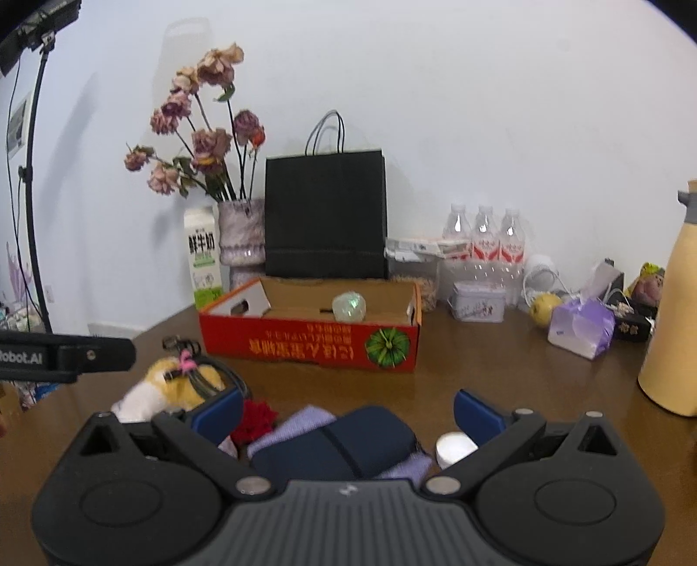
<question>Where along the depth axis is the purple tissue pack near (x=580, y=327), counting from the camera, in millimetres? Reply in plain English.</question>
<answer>Relative to the camera, the purple tissue pack near (x=580, y=327) sits at a depth of 436 mm.</answer>
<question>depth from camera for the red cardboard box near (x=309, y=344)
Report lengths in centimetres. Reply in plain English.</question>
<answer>Relative to the camera, the red cardboard box near (x=309, y=344) sits at a depth of 43.5 cm.</answer>
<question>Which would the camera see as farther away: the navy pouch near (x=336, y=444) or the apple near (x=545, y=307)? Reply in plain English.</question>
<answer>Checking the navy pouch near (x=336, y=444) against the apple near (x=545, y=307), the farther from the camera turns out to be the apple.</answer>
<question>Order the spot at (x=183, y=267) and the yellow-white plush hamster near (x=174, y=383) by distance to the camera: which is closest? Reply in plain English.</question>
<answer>In the comparison between the spot at (x=183, y=267) and the yellow-white plush hamster near (x=174, y=383), the closer to the camera is the yellow-white plush hamster near (x=174, y=383).</answer>
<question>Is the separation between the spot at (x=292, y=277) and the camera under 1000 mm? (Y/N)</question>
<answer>Y</answer>
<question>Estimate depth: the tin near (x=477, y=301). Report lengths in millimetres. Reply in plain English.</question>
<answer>Relative to the camera, the tin near (x=477, y=301) sits at a depth of 588 mm.</answer>
